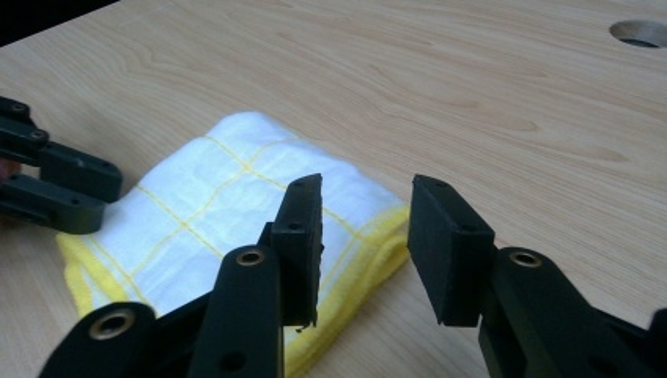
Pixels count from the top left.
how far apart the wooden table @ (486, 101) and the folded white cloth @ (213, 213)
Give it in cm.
Approximately 20.2 centimeters.

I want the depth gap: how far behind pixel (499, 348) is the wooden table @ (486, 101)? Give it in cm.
The gap is 18.1 centimeters.

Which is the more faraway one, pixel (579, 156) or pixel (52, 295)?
Pixel (579, 156) is more distant.

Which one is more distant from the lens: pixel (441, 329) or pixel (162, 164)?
Pixel (162, 164) lies farther out.

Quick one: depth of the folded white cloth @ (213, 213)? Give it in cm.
I'd say 17.8 centimeters.

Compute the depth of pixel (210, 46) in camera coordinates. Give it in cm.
Somewhere near 34.6 centimeters.

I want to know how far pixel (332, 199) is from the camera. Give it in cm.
I'd estimate 16.8 centimeters.

